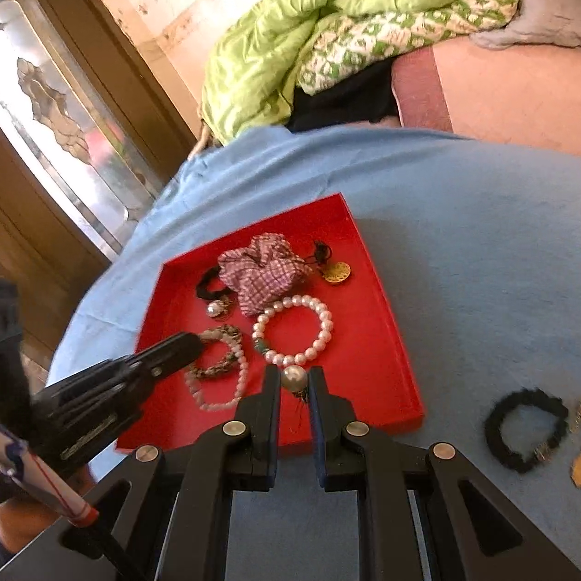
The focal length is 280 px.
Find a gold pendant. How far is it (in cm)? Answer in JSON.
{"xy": [334, 273], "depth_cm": 25.4}
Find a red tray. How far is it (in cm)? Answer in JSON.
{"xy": [365, 365], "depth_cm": 19.2}
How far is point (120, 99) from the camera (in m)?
0.707
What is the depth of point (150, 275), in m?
0.398
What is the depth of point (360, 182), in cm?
34.9
